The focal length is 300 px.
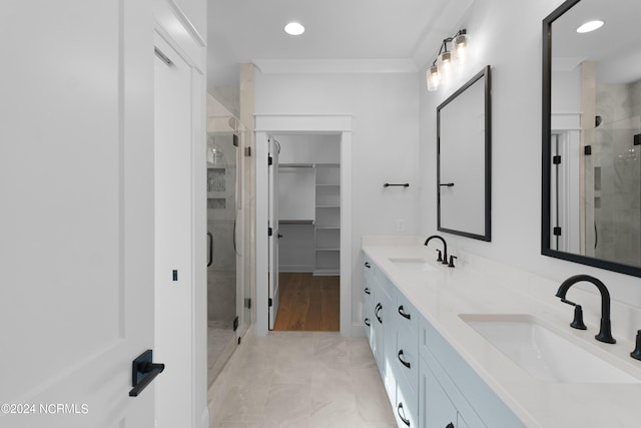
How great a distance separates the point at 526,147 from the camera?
4.80 ft

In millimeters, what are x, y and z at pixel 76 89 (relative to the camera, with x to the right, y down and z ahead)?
(-486, -248, 604)

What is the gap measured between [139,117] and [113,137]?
115 mm

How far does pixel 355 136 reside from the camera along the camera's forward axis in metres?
3.04

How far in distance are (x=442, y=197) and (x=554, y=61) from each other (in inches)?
51.6

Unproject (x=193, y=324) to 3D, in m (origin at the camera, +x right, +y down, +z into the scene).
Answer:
(-0.61, 0.53, 1.46)

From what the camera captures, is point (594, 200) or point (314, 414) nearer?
point (594, 200)

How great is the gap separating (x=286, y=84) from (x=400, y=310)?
7.87 ft

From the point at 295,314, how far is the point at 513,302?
2692 millimetres

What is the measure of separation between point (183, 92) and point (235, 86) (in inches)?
95.0

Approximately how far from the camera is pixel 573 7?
3.85ft

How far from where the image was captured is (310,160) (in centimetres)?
569

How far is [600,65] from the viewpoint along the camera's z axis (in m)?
1.06

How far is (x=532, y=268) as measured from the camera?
4.68 feet

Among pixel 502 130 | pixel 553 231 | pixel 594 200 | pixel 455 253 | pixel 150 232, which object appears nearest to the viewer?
pixel 150 232

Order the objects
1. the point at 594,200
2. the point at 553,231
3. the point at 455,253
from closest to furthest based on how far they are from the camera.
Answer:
the point at 594,200 → the point at 553,231 → the point at 455,253

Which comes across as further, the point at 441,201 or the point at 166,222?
the point at 441,201

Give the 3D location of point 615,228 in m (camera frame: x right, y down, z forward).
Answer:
(0.98, 0.05, 1.00)

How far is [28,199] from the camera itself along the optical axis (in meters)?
0.52

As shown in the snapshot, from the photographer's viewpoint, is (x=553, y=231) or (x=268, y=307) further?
(x=268, y=307)

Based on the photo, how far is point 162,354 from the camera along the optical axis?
57.6 inches

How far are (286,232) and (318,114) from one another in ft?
10.9

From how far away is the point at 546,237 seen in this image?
4.30 ft
